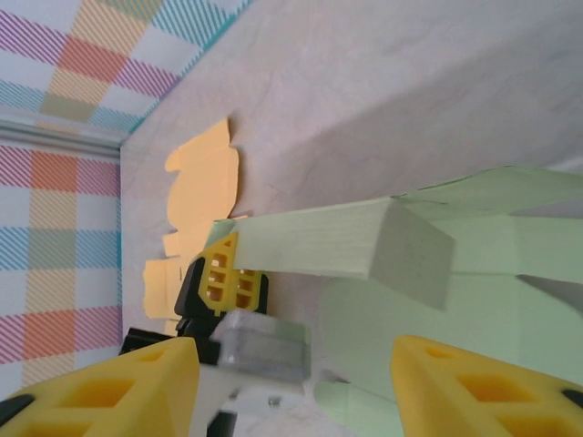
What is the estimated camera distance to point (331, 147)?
35.2 centimetres

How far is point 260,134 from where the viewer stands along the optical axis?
438 mm

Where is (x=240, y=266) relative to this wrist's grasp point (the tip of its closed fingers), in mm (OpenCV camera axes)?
(-31, -6, 133)

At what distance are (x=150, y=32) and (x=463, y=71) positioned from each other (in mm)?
472

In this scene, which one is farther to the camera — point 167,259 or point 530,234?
point 167,259

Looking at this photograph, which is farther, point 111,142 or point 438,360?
point 111,142

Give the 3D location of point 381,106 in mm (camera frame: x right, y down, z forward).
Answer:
(82, -99, 312)

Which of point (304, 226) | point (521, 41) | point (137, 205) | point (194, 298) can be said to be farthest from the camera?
point (137, 205)

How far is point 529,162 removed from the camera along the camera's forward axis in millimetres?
227

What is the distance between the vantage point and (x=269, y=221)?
22.2cm

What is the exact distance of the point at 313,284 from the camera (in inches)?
14.10

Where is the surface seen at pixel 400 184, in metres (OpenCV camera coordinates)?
(0.093, -0.029, 0.294)

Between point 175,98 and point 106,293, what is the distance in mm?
473

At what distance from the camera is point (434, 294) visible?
0.16 metres

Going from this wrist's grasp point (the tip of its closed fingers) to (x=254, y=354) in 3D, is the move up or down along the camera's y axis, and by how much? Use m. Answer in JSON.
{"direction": "down", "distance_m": 0.021}

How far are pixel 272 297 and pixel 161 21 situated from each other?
1.419 feet

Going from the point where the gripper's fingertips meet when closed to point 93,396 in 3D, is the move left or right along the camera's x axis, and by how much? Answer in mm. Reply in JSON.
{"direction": "left", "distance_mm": 41}

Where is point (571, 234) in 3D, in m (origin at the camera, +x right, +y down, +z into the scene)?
(0.168, 0.009, 0.209)

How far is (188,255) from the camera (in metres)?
0.55

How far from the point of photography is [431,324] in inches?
10.54

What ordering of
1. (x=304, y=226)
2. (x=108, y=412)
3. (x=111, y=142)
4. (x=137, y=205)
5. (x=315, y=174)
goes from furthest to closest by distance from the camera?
(x=111, y=142)
(x=137, y=205)
(x=315, y=174)
(x=304, y=226)
(x=108, y=412)

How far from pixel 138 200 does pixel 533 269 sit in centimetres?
68.3

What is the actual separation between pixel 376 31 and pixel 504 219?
0.657 ft

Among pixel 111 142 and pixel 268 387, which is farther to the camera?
pixel 111 142

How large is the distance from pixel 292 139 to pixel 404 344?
1.092ft

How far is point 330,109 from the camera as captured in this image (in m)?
0.36

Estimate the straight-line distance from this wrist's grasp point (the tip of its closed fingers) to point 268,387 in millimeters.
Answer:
68
